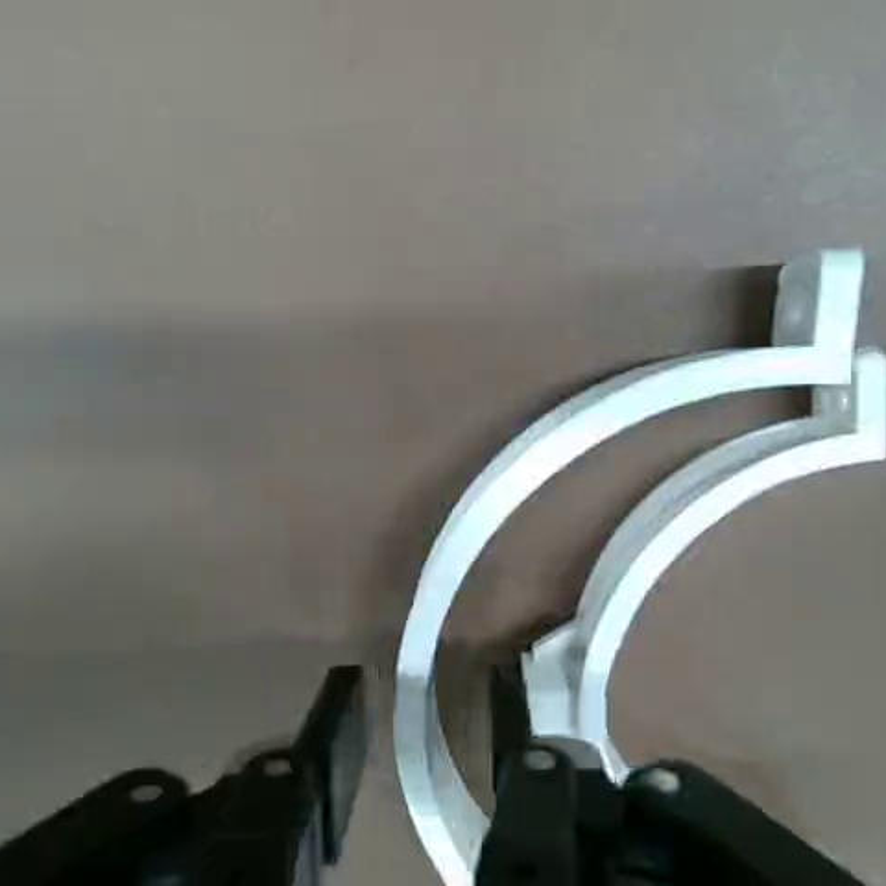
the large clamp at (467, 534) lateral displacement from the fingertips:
0.8 centimeters right.
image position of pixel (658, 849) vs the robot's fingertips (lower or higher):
Lower.
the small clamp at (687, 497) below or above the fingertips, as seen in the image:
Above.
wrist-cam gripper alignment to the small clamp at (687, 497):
5.5 centimeters right, then 4.4 centimeters up.
